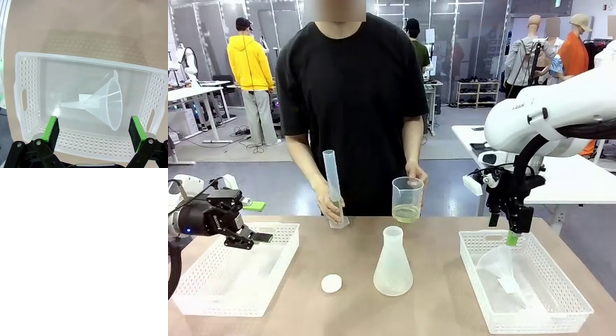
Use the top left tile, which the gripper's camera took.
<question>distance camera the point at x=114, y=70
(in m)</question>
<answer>0.268 m</answer>
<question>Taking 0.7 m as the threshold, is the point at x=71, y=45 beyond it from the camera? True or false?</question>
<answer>false</answer>
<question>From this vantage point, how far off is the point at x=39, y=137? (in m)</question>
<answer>0.106 m</answer>
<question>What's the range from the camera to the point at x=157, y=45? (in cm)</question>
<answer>23.6 cm</answer>
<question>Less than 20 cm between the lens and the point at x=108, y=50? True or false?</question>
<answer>false</answer>
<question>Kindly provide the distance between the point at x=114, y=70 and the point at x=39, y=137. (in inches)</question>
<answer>8.2 in</answer>
